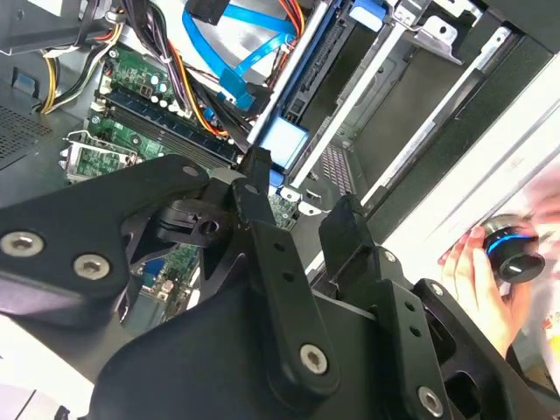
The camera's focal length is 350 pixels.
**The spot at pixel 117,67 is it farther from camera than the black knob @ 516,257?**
no

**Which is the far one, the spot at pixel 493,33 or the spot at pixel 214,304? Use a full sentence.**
When the spot at pixel 493,33 and the spot at pixel 214,304 are compared by camera distance, the farther is the spot at pixel 493,33.

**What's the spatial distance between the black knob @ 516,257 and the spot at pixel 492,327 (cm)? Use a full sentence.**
The spot at pixel 492,327 lies at a distance from the black knob @ 516,257 of about 9.1 cm.

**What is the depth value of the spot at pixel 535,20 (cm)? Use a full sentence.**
Measured from the camera, the spot at pixel 535,20 is 15.2 cm away.

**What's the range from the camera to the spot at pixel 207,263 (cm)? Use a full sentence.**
The spot at pixel 207,263 appears at a camera distance of 10.8 cm.

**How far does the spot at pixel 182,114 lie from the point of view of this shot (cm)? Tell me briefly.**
The depth of the spot at pixel 182,114 is 32.2 cm.

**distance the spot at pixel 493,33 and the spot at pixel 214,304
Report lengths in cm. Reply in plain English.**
Straight-line distance, the spot at pixel 493,33 to the spot at pixel 214,304: 17.5 cm.

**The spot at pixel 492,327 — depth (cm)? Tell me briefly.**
The depth of the spot at pixel 492,327 is 40.4 cm.

